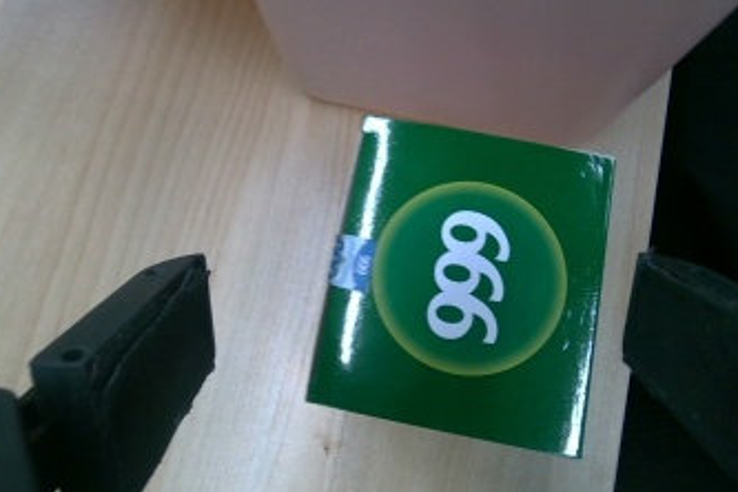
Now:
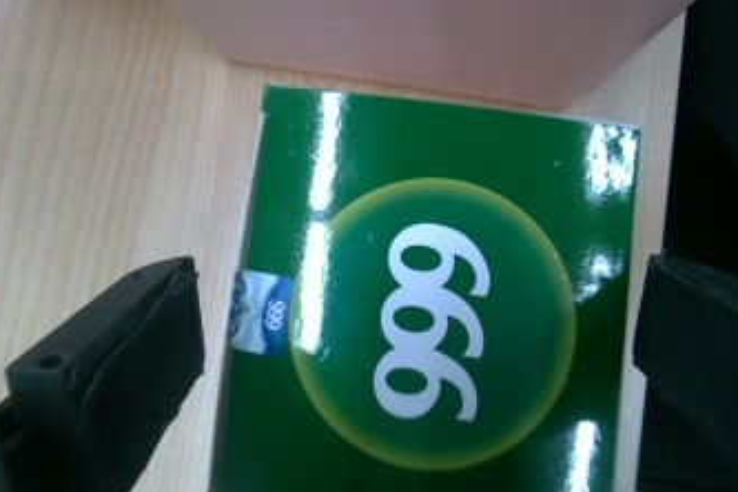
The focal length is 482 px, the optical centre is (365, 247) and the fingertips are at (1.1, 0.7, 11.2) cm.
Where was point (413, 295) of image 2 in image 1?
[457, 257]
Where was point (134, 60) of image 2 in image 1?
[238, 94]
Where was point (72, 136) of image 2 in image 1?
[185, 147]
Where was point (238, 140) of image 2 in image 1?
[314, 159]
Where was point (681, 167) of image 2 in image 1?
[666, 204]
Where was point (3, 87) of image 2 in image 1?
[136, 107]
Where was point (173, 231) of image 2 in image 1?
[258, 225]
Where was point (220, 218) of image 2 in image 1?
[295, 216]
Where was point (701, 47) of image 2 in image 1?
[683, 116]
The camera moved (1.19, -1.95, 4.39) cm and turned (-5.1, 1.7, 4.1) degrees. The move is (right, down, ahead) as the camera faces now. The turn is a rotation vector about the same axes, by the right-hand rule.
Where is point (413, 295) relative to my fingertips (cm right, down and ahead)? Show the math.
In image 1: (457, 257)
Lens distortion: small
Corrected for the turn = (457, 257) rotated by (5.1, -1.7, -4.1) degrees = (441, 208)
Disparity in y = 208 - 295 = -87 px
Pixels from centre = 208 - 247 = -39 px
Depth = (focal length * move down - pixels from centre * move ahead) / disparity = (482 * (-1.95) - (-39) * 4.39) / (-87) = (-939.9 - (-171.21)) / (-87) = -768.69 / (-87) = 8.8 cm
Right of the camera = (x - centre x) * depth / focal length = (413 - 365) * 8.8 / 482 = 0.9 cm
Down from the camera = (y - centre y) * depth / focal length = (295 - 247) * 8.8 / 482 = 0.9 cm
Offset = (right, down, depth) - fingertips = (0.9, 0.9, 8.8) - (1.1, 0.7, 11.2) = (-0.2, 0.2, -2.4) cm
Is that point where the fingertips would close? yes
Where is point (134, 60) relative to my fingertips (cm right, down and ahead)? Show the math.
In image 1: (238, 94)
Lens distortion: small
Corrected for the turn = (238, 94) rotated by (5.1, -1.7, -4.1) degrees = (205, 54)
Disparity in x = 205 - 134 = 71 px
Pixels from centre = 205 - 365 = -160 px
Depth = (focal length * move right - pixels from centre * move ahead) / disparity = (482 * 1.19 - (-160) * 4.39) / 71 = (573.58 - (-702.4)) / 71 = 1275.98 / 71 = 18.0 cm
Right of the camera = (x - centre x) * depth / focal length = (134 - 365) * 18.0 / 482 = -8.6 cm
Down from the camera = (y - centre y) * depth / focal length = (60 - 247) * 18.0 / 482 = -7.0 cm
Offset = (right, down, depth) - fingertips = (-8.6, -7.0, 18.0) - (1.1, 0.7, 11.2) = (-9.7, -7.7, 6.8) cm
Is that point where the fingertips would close? no
